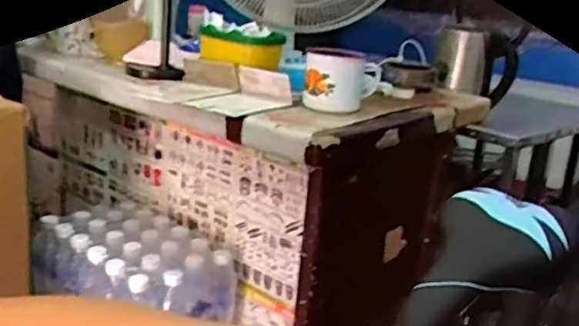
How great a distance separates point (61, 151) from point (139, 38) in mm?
443

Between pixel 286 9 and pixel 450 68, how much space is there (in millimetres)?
376

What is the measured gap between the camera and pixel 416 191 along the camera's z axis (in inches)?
45.82

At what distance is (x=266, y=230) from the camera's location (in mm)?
1109

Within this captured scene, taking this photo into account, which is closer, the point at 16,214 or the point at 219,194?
the point at 16,214

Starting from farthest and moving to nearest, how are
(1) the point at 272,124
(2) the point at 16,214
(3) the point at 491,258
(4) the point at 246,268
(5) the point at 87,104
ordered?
(5) the point at 87,104 → (4) the point at 246,268 → (2) the point at 16,214 → (1) the point at 272,124 → (3) the point at 491,258

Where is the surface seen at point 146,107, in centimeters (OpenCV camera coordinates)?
(-24.5, -9.6, 104.8)

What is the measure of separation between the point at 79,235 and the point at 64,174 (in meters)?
0.461

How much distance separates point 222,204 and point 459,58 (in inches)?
22.94

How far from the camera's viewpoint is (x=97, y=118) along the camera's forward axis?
1.411 metres

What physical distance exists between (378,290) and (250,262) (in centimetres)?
26.8

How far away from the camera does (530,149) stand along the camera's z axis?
142.1 centimetres

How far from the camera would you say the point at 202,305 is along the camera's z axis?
3.566 ft

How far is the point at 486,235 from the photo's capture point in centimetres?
74.9

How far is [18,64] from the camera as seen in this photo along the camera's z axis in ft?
4.148

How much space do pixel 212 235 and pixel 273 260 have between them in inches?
6.33

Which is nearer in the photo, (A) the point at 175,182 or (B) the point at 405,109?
(B) the point at 405,109

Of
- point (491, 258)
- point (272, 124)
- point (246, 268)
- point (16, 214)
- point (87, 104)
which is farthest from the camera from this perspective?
point (87, 104)

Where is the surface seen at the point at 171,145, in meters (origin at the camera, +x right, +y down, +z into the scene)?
(-0.241, -0.035, 1.245)

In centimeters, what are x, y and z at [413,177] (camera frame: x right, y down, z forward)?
(23.1, 2.8, 114.1)

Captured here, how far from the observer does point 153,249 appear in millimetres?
1120

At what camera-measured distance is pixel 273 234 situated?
1100mm

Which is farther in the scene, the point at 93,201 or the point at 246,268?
the point at 93,201
